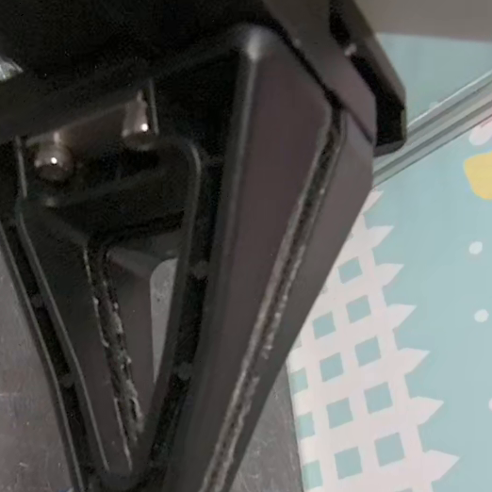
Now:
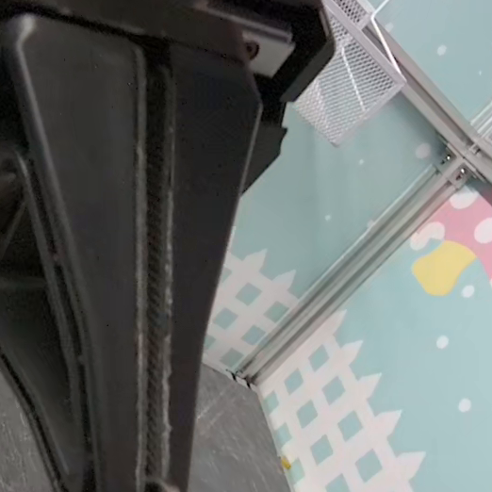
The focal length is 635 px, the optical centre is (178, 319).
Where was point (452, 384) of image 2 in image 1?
[475, 292]
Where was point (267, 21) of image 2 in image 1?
moved
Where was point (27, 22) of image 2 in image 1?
moved
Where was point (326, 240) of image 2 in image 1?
hidden
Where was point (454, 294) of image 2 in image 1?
out of view
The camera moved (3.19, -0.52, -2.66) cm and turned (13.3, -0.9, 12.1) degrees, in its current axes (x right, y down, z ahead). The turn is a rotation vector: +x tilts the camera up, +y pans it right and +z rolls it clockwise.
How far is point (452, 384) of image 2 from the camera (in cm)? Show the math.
In image 1: (475, 292)
Lens distortion: small
Without the rotation = (475, 292) rotated by (-13.3, 0.9, -12.1) degrees = (492, 376)
Shift in x = 492 − 452 = 40 px
Pixels from centre = 492 − 178 = 314 px
Depth = (focal length × move right − pixels from centre × move ahead) ÷ shift = (635 × 3.19 − 314 × (-2.66)) ÷ 40 = (2025.65 − (-835.24)) ÷ 40 = 2860.89 ÷ 40 = 71.5 cm
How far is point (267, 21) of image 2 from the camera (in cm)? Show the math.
In image 1: it moved, so can't triangulate
Estimated depth ≈ 13.5 cm
